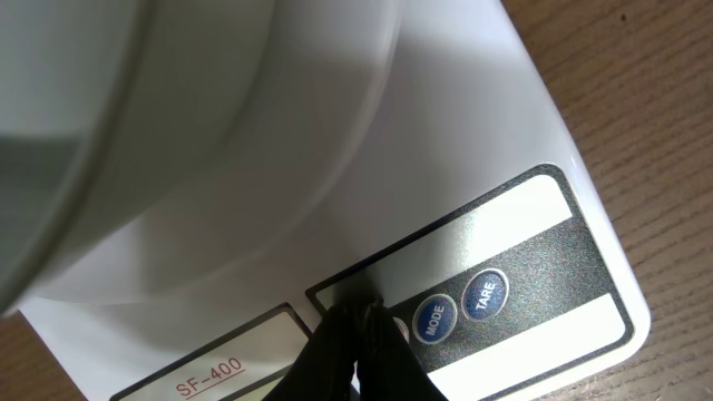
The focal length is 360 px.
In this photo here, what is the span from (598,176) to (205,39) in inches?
4.19

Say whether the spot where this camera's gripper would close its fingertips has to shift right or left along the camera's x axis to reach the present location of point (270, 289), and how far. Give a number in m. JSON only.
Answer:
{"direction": "left", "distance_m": 0.022}

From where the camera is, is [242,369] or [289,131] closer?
[289,131]

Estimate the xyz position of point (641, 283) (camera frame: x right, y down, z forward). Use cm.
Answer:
(8.2, 2.4, 10.5)

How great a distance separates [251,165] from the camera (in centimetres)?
8.3

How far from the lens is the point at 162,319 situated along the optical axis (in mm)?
99

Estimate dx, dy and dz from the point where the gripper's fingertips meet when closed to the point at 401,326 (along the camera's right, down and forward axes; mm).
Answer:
(12, -1, 0)

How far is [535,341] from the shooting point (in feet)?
0.31

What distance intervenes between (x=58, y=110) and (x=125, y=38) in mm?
25

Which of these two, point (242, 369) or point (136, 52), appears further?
point (242, 369)

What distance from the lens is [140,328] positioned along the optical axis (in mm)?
100

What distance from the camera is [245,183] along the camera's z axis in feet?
0.28

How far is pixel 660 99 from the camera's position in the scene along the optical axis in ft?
0.31

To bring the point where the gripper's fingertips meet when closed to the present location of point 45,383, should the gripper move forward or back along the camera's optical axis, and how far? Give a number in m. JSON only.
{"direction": "forward", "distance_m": 0.041}

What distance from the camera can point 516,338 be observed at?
9.5 cm

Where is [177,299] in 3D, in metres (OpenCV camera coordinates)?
(-0.049, 0.026, 0.097)

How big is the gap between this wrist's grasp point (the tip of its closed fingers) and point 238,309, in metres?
0.03

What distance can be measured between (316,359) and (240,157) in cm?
4.7

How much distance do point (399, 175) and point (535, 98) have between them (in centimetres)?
3.4

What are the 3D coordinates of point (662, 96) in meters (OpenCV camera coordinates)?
(0.081, -0.028, 0.095)

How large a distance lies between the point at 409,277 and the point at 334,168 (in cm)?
3.3

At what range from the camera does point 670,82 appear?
0.311 feet

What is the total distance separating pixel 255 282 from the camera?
9.3 cm

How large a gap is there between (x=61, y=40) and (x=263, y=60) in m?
0.05
